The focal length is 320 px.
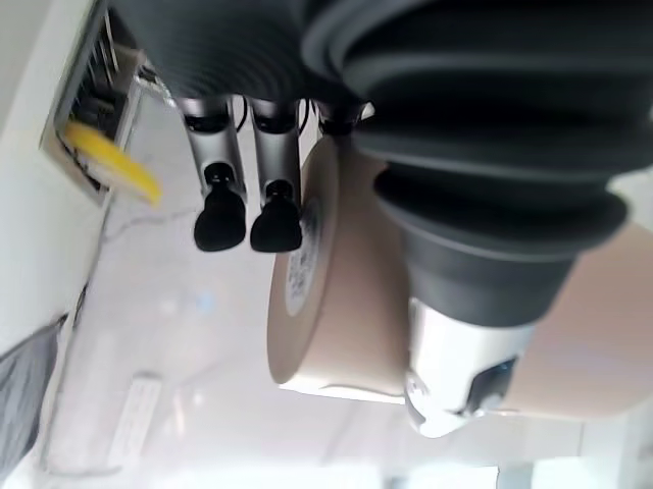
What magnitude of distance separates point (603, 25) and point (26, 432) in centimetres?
81.6

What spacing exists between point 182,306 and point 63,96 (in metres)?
0.583

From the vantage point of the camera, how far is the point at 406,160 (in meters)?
0.056

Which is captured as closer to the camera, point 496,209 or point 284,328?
point 496,209

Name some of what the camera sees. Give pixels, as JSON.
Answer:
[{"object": "cup", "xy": [341, 307]}]

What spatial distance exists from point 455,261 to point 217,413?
990mm

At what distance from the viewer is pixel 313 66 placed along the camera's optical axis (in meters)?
0.062

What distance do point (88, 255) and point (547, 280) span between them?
884 mm

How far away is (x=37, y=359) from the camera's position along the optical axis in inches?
20.02

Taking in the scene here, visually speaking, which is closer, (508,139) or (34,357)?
(508,139)

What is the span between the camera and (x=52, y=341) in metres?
0.566

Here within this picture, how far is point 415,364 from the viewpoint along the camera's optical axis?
88 millimetres

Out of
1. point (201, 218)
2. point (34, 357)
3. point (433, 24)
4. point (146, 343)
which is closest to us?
point (433, 24)

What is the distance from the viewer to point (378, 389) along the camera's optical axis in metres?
0.100

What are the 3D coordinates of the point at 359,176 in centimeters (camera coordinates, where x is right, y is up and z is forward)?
(0.8, 2.6, 9.4)

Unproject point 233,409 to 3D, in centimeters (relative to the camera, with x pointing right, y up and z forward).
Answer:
(-28.4, -41.7, 90.9)

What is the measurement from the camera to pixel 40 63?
11.24 inches

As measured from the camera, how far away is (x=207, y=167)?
0.117 m
